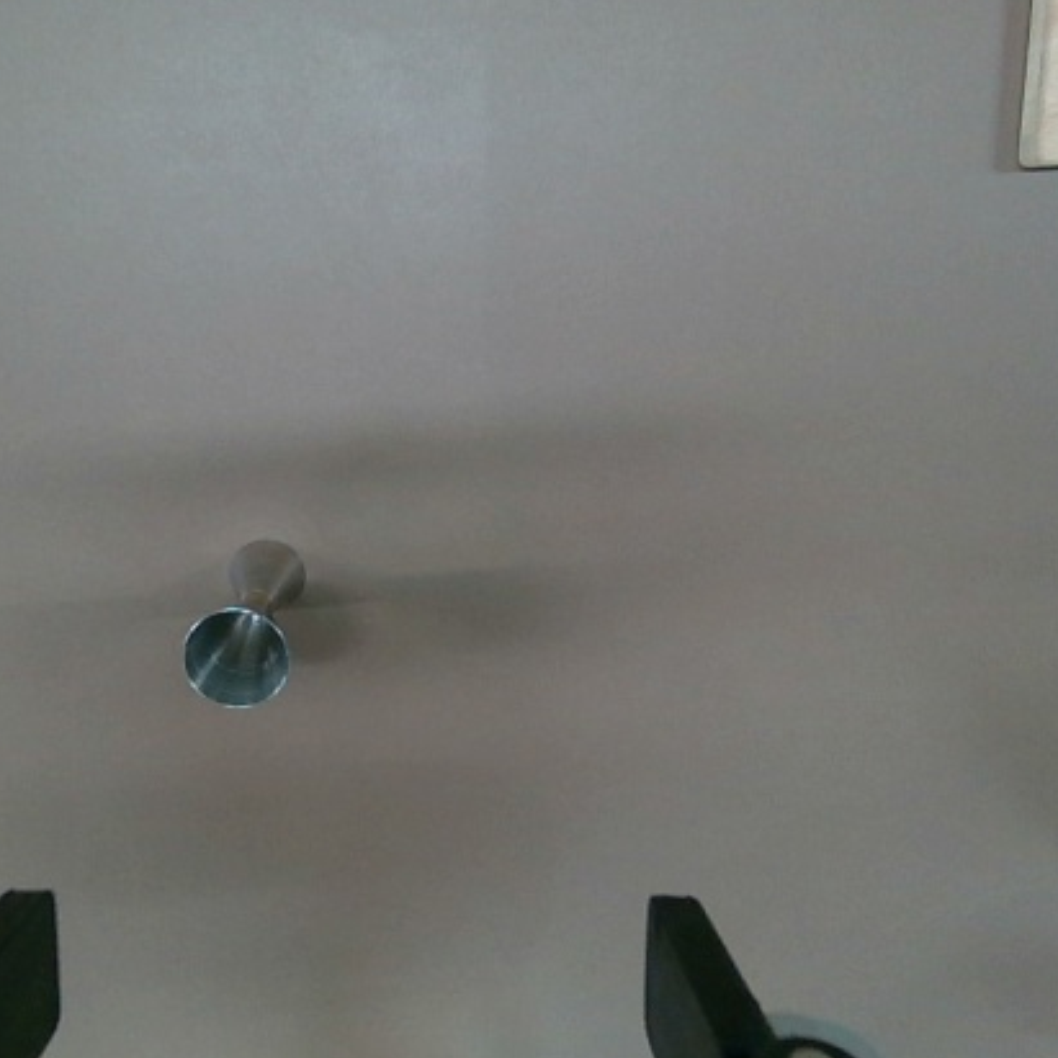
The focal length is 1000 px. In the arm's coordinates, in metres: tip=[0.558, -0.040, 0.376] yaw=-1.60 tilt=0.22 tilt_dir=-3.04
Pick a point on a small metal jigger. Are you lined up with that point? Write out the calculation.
Small metal jigger: pixel (238, 662)
Spot straight below the gripper: (378, 435)
Gap right in the image ≈ -0.067 m
Gap up in the image ≈ -0.082 m
Image right, in the arm's axes = (cos(yaw), sin(yaw)) = (cos(-1.60), sin(-1.60)) = (-0.029, -1.000)
Image up, in the arm's axes = (-sin(yaw), cos(yaw)) = (1.000, -0.029)
Move = gap right × image right + gap up × image up = -0.067 × (-0.029, -1.000) + (-0.082) × (1.000, -0.029) = (-0.080, 0.069) m
Goal = tip + move = (0.558, -0.040) + (-0.080, 0.069) = (0.478, 0.029) m
Length of the move = √((-0.080)² + 0.069²) = 0.106 m
Lined up (within 0.02 m)? 0.106 ≥ 0.02, so no
